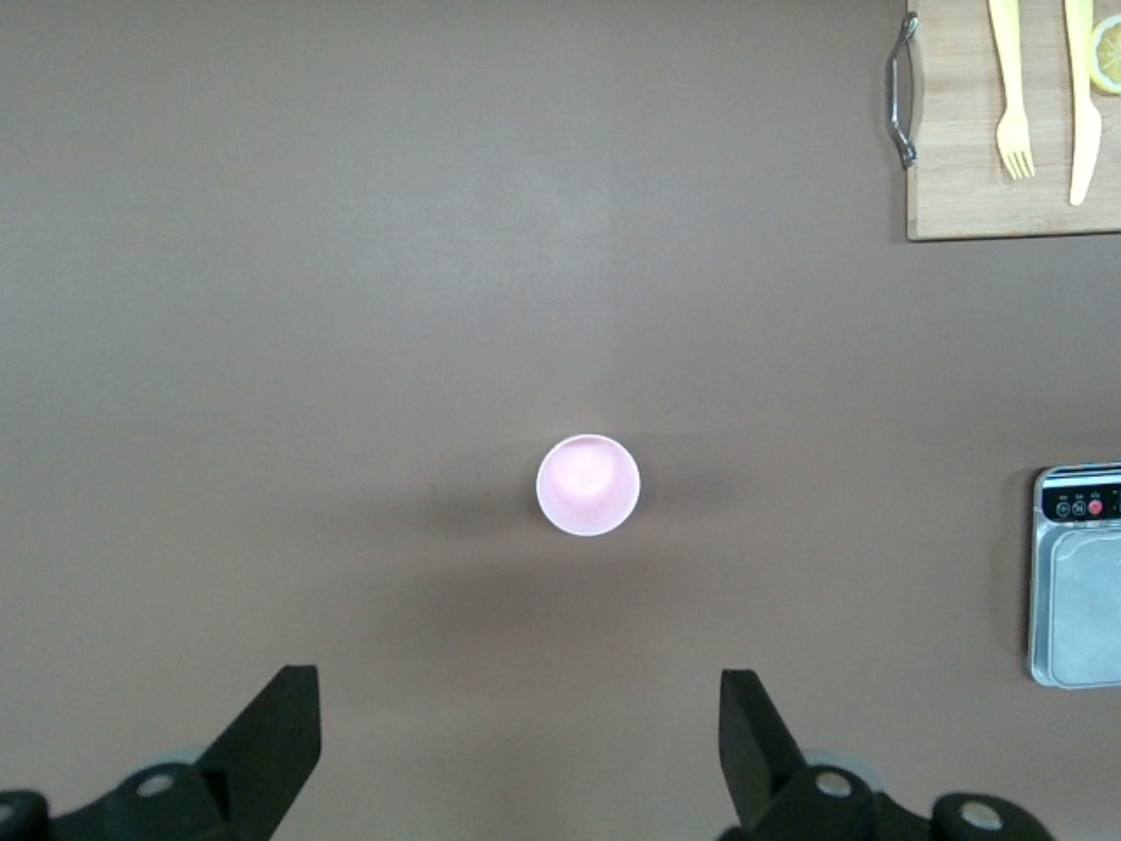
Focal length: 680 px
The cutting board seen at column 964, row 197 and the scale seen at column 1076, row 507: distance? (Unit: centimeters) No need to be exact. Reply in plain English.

roughly 29 centimetres

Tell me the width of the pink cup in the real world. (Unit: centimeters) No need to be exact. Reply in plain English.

The pink cup: about 8 centimetres.

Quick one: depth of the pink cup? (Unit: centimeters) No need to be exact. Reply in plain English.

I'd say 57 centimetres.

